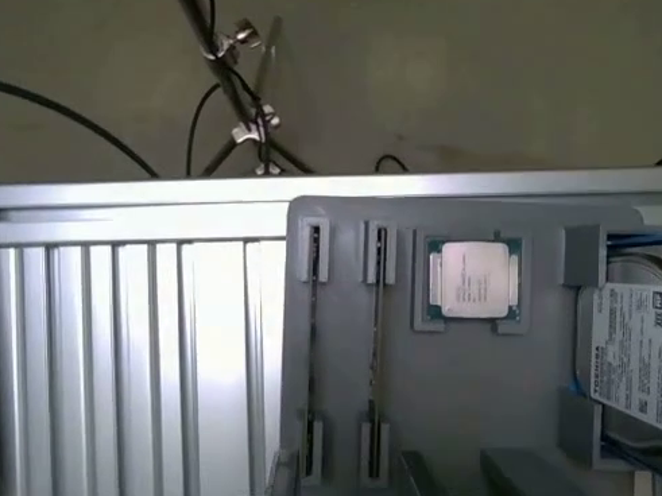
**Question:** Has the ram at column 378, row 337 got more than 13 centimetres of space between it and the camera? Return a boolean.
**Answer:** True

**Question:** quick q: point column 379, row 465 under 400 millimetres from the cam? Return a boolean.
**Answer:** True

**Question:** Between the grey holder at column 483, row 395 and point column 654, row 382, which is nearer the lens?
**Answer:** point column 654, row 382

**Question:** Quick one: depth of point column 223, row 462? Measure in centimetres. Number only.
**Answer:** 30.8

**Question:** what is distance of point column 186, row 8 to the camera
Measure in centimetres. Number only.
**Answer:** 40.2

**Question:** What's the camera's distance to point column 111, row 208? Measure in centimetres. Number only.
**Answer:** 31.3

